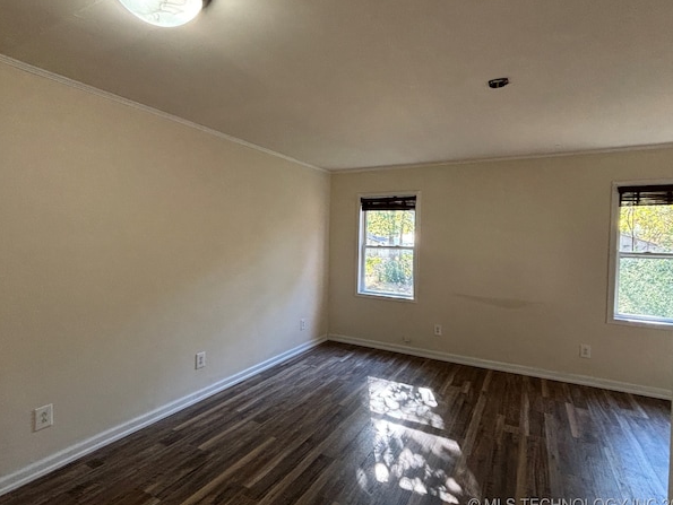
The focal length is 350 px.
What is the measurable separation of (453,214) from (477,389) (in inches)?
77.8

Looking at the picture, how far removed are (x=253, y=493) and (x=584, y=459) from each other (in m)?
2.17

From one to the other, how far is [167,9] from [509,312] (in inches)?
159

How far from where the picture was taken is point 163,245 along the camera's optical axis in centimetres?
280

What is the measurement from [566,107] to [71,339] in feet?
12.0

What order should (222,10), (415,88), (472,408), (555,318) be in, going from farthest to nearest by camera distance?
(555,318)
(472,408)
(415,88)
(222,10)

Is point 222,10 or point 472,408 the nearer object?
point 222,10

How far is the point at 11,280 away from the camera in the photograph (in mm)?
1989

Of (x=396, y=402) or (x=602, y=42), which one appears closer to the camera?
(x=602, y=42)

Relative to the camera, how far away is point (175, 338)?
2913 millimetres

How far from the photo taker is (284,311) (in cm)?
420

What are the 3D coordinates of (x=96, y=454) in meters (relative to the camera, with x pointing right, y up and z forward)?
(-1.58, -1.33, 2.34)

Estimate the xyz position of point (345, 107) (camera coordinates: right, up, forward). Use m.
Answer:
(0.07, 1.05, 2.55)

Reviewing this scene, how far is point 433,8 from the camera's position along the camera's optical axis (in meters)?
1.44

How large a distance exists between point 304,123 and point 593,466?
126 inches

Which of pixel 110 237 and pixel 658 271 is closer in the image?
pixel 110 237

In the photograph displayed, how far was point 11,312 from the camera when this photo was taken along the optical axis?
1.99 metres

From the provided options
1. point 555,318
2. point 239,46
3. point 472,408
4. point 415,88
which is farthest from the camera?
point 555,318

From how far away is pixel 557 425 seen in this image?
282 cm

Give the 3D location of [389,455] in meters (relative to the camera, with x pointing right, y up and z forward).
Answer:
(0.36, -1.37, 2.38)

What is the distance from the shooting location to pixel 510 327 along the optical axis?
3976mm

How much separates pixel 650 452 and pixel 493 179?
2760 millimetres

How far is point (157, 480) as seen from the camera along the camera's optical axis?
2.11 meters
